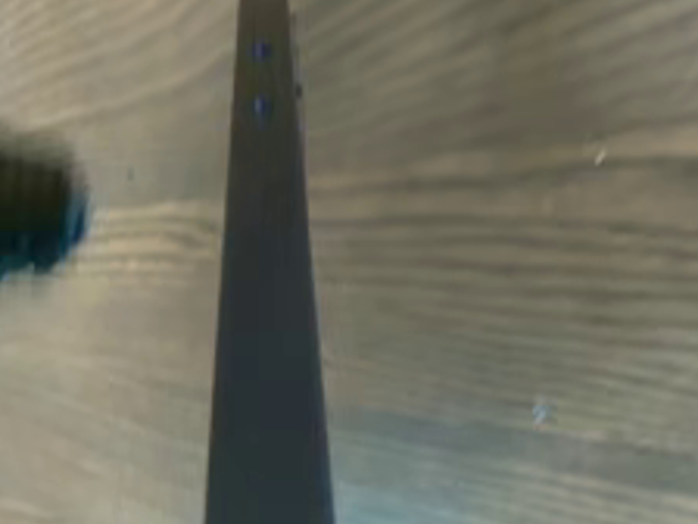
Query: The surface at (574, 148) — depth in centimeters? Tell me briefly.
Result: The surface at (574, 148) has a depth from the camera of 23.6 centimeters.
Query: The surface at (338, 276) — depth in centimeters? Tell me briefly.
Result: The surface at (338, 276) has a depth from the camera of 31.2 centimeters.
Query: The surface at (95, 313) — depth in centimeters? Tell me briefly.
Result: The surface at (95, 313) has a depth from the camera of 45.1 centimeters.
Query: The surface at (587, 79) — depth in centimeters? Tell me briefly.
Result: The surface at (587, 79) has a depth from the camera of 23.1 centimeters.
Query: The surface at (500, 148) — depth in centimeters? Tell me briefly.
Result: The surface at (500, 148) has a depth from the camera of 25.4 centimeters.
Query: The surface at (334, 201) — depth in centimeters? Tell me briefly.
Result: The surface at (334, 201) has a depth from the camera of 30.7 centimeters.
